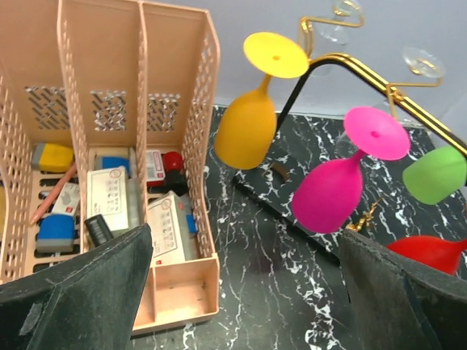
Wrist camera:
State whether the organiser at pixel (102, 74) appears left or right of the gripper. left
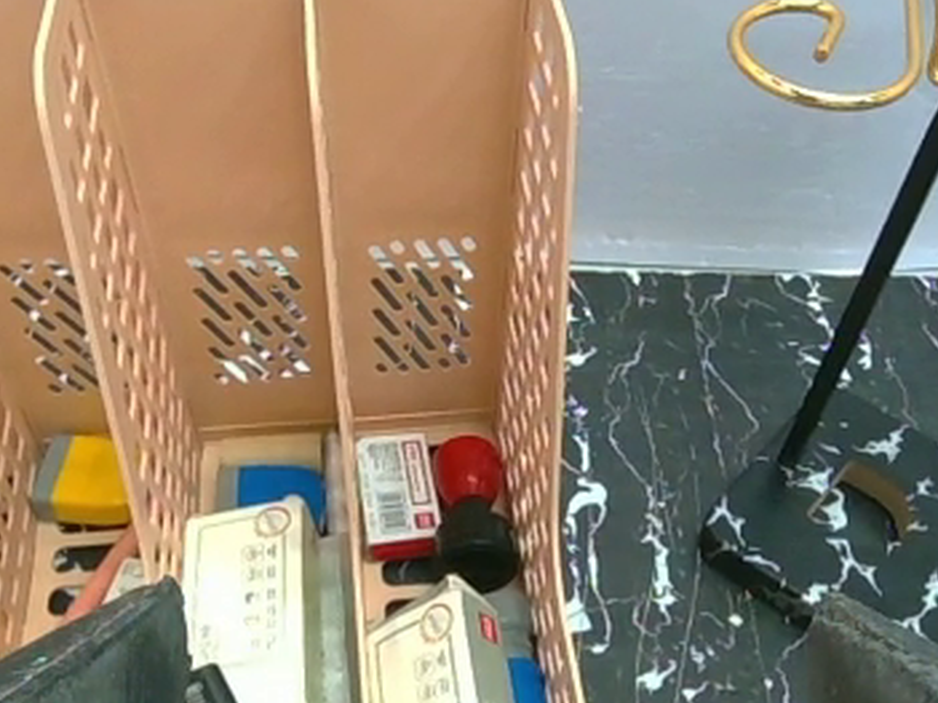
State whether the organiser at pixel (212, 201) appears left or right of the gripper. left
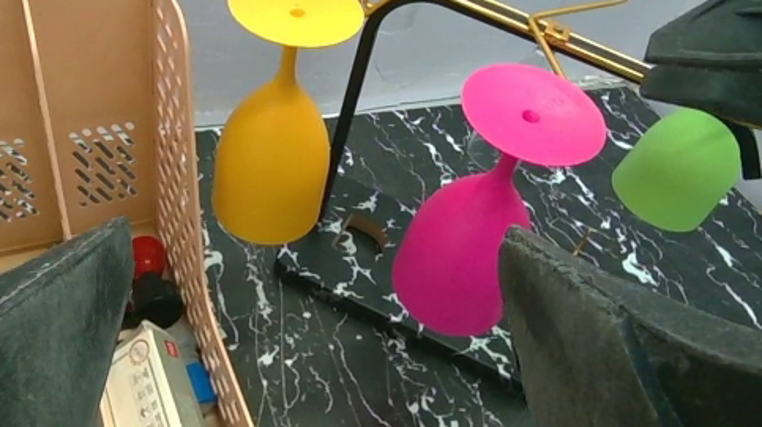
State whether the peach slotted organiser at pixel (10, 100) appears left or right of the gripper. left
